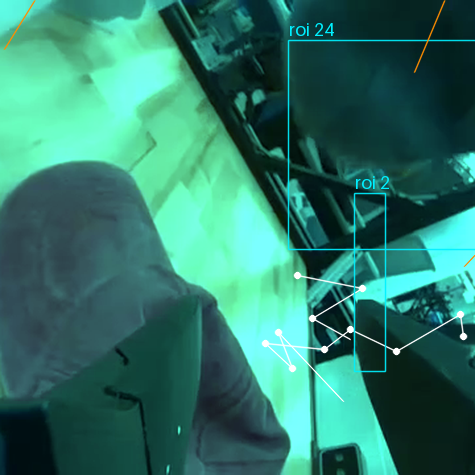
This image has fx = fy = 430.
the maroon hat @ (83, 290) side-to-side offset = 4 inches left
